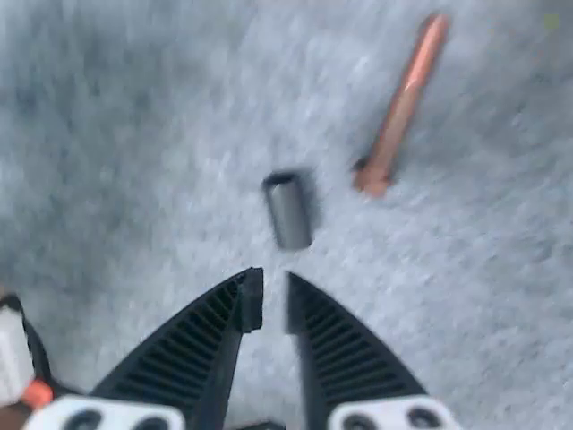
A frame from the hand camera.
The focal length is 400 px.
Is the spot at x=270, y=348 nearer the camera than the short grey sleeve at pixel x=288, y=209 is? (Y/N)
N.

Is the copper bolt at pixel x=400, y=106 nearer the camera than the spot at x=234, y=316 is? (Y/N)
N.

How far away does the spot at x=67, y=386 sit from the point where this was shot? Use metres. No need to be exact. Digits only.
0.25

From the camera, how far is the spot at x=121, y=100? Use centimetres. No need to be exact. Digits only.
17

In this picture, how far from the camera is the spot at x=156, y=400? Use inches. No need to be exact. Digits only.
3

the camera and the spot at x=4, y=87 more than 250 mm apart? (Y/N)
N.

